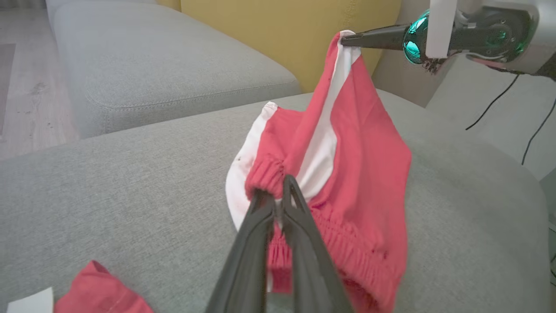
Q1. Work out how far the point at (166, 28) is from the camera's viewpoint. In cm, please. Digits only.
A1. 68.1

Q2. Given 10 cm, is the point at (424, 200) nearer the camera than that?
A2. no

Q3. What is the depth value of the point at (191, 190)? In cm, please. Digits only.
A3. 20.4

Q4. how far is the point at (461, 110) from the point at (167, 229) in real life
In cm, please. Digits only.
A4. 105.8

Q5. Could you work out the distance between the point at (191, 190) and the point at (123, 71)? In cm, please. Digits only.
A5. 39.7

